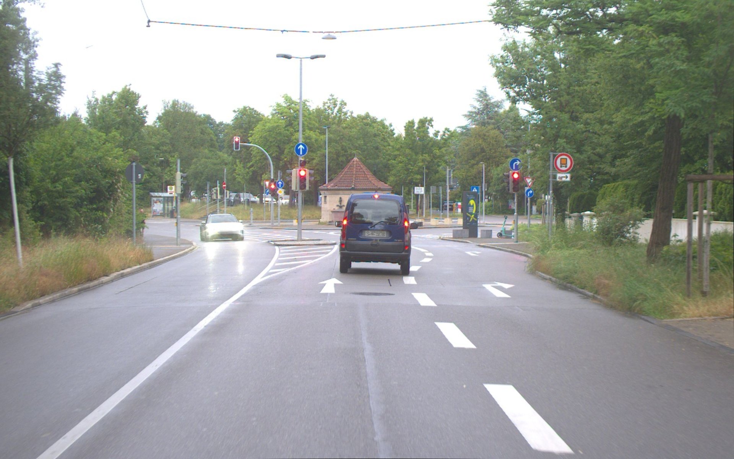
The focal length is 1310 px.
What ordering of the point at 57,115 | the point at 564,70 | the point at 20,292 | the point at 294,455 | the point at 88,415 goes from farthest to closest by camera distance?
the point at 564,70
the point at 57,115
the point at 20,292
the point at 88,415
the point at 294,455

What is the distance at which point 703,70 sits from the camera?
62.4ft

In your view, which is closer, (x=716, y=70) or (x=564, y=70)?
(x=716, y=70)

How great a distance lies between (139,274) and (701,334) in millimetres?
16049

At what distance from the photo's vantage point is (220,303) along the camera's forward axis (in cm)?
1993

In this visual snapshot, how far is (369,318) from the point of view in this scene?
678 inches

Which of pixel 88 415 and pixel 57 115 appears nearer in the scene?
pixel 88 415

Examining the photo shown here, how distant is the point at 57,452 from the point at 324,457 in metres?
1.64

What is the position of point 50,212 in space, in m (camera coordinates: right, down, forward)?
(-11.91, -0.47, 49.64)

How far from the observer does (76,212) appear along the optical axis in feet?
167

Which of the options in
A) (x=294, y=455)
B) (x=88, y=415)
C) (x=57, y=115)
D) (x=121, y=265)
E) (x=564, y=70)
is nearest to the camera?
(x=294, y=455)

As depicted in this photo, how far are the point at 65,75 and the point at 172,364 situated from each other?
12.0m

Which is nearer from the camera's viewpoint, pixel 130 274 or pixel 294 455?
pixel 294 455

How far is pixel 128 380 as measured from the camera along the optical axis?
36.8 ft

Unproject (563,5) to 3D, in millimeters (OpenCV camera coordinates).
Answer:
(3299, -3606, 21731)

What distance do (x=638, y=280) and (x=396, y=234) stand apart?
9350 millimetres

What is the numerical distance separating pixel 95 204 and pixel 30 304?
3240 centimetres

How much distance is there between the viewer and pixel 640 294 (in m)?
19.7

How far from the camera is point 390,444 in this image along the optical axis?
8256mm

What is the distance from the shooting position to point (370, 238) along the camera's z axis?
1146 inches

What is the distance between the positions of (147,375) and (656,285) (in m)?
10.5

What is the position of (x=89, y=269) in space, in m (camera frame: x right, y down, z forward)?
(-5.26, 0.85, 25.05)

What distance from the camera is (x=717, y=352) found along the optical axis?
1436 centimetres
